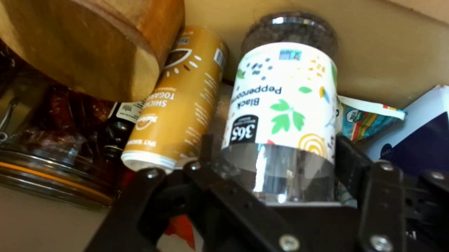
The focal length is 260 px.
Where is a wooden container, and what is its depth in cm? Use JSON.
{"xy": [115, 46], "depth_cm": 13.8}
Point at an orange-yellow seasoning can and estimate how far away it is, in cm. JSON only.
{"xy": [186, 94], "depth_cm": 17.1}
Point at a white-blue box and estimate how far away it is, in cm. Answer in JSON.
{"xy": [421, 130], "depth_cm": 20.6}
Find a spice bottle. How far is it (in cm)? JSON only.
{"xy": [280, 102], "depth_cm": 13.1}
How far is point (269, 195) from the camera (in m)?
0.112
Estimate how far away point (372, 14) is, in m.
0.157
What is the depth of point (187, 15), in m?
0.190
